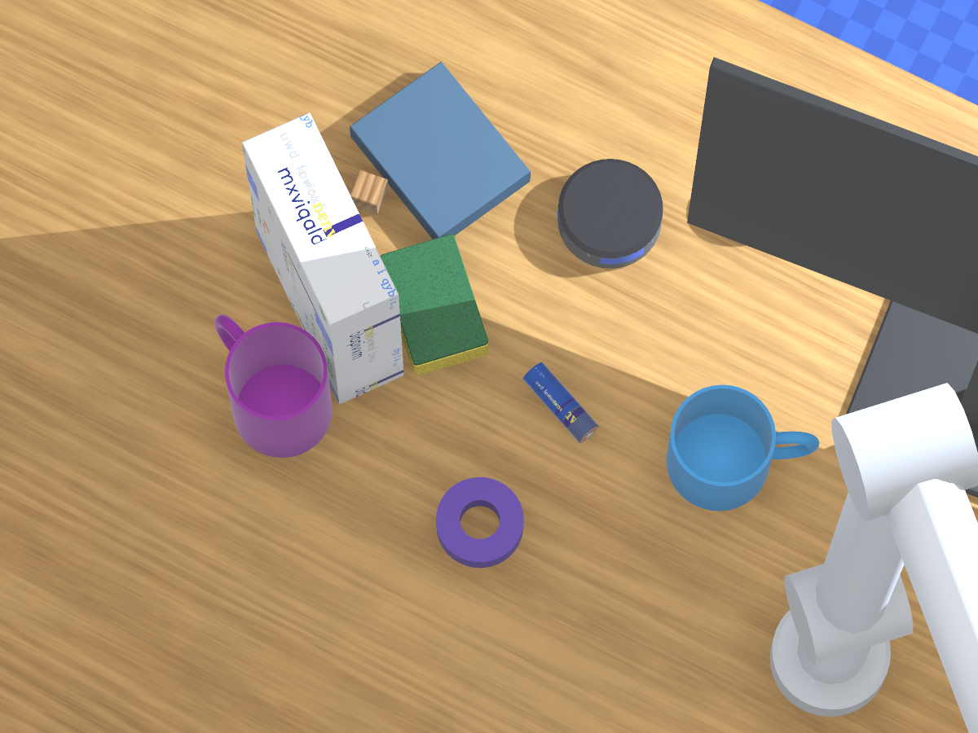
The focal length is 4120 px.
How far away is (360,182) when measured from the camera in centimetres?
334.9

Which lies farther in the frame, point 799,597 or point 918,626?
point 918,626

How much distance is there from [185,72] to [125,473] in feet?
1.135

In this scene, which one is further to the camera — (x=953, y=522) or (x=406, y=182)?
(x=406, y=182)

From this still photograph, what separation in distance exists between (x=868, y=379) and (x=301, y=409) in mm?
457

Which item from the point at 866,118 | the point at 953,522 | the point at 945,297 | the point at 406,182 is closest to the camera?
the point at 953,522

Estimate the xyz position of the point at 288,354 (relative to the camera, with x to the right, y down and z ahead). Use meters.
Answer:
(-0.160, -0.009, 3.297)

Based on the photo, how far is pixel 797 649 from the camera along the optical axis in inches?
127.03

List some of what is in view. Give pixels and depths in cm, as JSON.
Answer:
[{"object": "cube", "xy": [368, 191], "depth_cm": 334.6}, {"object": "can", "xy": [610, 213], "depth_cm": 333.0}]

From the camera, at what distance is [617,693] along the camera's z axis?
128.04 inches

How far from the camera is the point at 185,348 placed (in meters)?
3.334

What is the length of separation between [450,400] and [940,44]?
3.659ft

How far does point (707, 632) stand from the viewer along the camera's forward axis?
10.717 feet

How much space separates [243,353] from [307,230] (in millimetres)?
159

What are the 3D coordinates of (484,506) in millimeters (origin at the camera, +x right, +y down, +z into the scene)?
(-4, 112, 3296)

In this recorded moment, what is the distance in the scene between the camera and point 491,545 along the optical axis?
3.267m

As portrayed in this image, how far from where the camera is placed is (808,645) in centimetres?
307.5

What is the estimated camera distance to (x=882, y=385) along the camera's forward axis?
3.315 m
